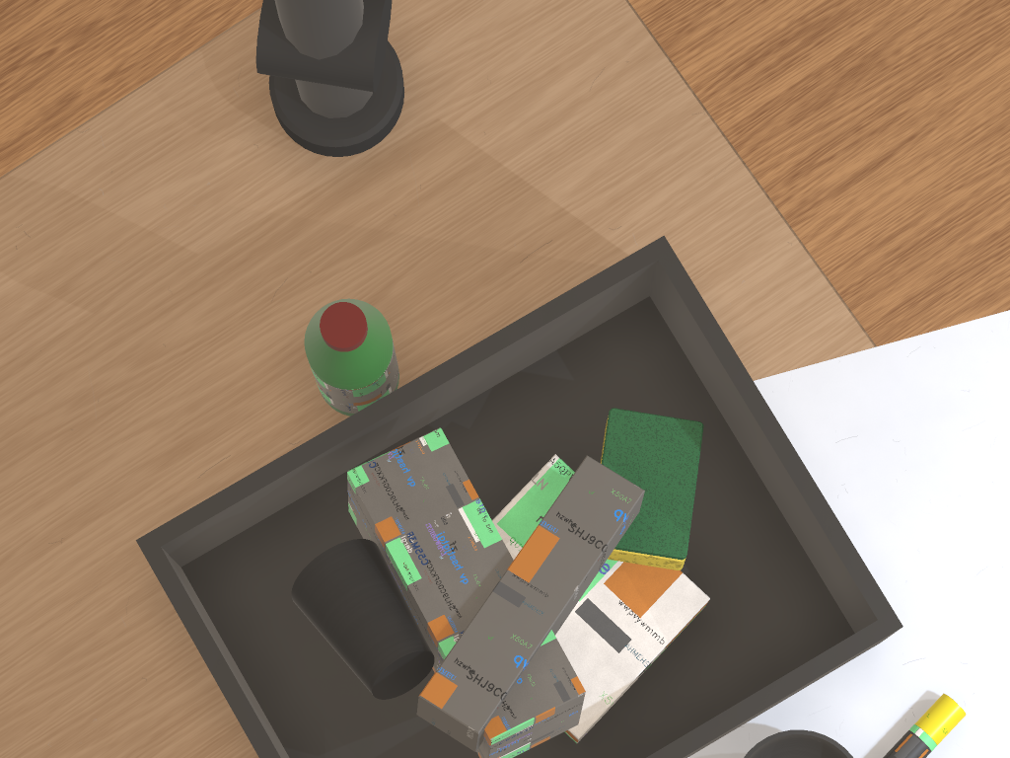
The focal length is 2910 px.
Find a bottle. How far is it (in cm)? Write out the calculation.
Position in the image: (351, 354)
Opposite edges: (311, 370), (392, 340)
Size in the image = sqrt((392 - 311)^2 + (370 - 340)^2) = 86 px
Real size: about 5.6 cm
Distance from the camera = focal length * real size / size in the image = 2910 * 5.6 / 86 = 189.5 cm
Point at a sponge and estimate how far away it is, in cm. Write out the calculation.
Position in the image: (663, 478)
Opposite edges: (636, 563), (655, 415)
Size in the image = sqrt((655 - 636)^2 + (563 - 415)^2) = 149 px
Real size: about 10.2 cm
Distance from the camera = focal length * real size / size in the image = 2910 * 10.2 / 149 = 199.2 cm
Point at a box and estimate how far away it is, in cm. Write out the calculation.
Position in the image: (530, 601)
Opposite edges: (442, 730), (617, 474)
Size in the image = sqrt((617 - 442)^2 + (730 - 474)^2) = 310 px
Real size: about 20.4 cm
Distance from the camera = focal length * real size / size in the image = 2910 * 20.4 / 310 = 191.5 cm
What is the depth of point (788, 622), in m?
1.995
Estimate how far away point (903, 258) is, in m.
2.794
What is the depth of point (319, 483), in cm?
199.6
